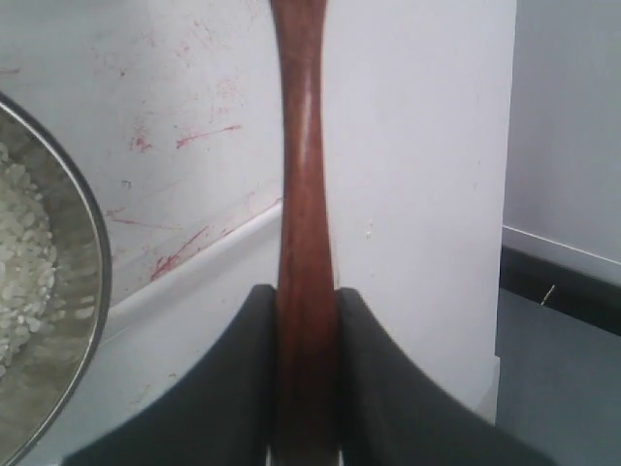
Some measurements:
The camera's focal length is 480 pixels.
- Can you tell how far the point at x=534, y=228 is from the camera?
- about 1036 mm
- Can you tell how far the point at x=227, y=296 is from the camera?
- about 275 mm
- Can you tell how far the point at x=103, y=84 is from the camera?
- about 200 mm
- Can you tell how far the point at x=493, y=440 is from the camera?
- about 62 mm
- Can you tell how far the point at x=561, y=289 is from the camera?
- about 1052 mm
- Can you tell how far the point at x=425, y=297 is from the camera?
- about 461 mm
